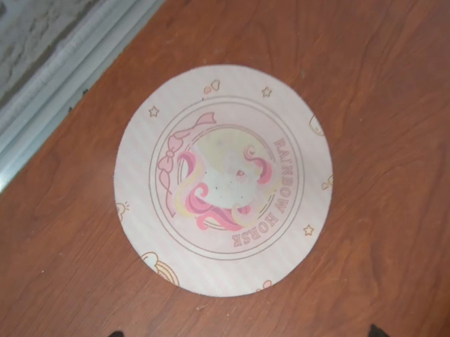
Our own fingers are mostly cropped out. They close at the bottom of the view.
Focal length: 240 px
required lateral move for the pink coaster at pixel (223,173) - Left
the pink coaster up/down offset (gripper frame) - 0.5 inches up
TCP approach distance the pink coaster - 5.0 inches
